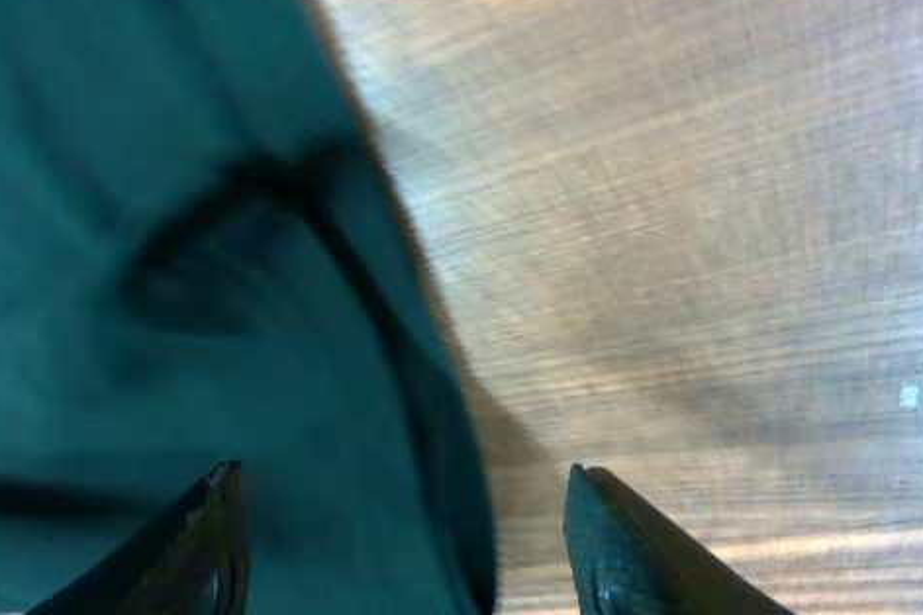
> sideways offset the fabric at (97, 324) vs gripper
left 95 mm
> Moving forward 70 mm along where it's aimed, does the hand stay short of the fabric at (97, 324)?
yep
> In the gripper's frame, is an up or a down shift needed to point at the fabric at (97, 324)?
down
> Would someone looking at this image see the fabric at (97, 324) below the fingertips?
nope
